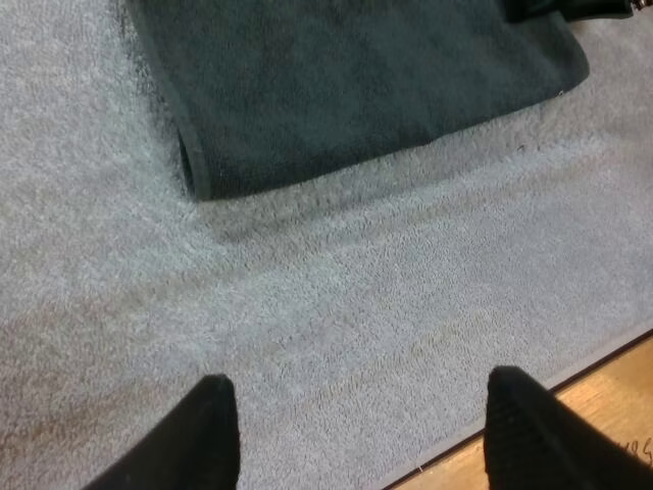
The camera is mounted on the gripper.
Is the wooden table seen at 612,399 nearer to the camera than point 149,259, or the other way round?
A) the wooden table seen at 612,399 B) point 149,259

B

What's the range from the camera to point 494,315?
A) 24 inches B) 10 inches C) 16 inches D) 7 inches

C

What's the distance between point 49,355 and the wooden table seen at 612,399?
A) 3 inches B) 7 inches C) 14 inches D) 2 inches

C

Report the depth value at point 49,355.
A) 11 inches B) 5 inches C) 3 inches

A

